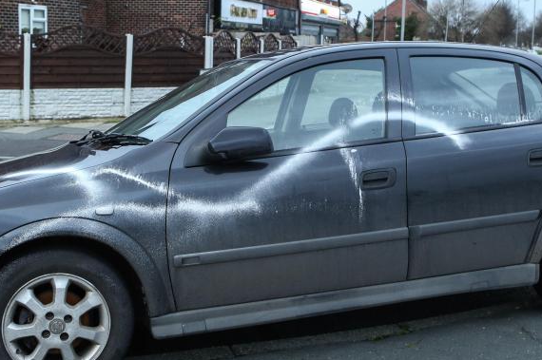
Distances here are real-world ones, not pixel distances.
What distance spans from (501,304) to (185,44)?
45.9ft

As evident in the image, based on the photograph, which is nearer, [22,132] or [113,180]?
[113,180]

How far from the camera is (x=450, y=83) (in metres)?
4.24

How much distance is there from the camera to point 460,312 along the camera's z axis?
464 centimetres

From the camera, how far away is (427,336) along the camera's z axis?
4233 mm

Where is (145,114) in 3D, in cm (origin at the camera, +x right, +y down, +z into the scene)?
(-74, -39, 437)

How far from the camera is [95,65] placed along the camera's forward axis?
16406 millimetres

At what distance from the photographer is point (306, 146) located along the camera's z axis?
12.5ft

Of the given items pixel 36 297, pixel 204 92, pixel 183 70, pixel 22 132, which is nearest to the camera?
pixel 36 297

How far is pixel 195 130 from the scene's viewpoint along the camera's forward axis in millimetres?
3657

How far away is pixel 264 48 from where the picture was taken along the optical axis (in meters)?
21.4

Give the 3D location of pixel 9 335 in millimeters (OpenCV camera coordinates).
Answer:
(-1173, 699, 3372)

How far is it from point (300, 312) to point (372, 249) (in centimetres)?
50

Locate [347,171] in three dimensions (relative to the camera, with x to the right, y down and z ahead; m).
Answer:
(0.39, -0.04, 3.80)

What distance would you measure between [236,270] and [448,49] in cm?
184

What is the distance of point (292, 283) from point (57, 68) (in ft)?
44.2

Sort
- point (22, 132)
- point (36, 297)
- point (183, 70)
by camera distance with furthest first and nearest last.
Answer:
point (183, 70), point (22, 132), point (36, 297)

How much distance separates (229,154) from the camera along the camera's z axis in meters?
3.54

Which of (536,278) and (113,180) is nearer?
(113,180)

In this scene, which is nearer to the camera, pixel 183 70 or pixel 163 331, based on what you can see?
pixel 163 331

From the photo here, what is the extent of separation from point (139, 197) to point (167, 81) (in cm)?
1427

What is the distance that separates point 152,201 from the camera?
349 cm

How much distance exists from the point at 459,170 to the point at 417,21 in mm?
70557
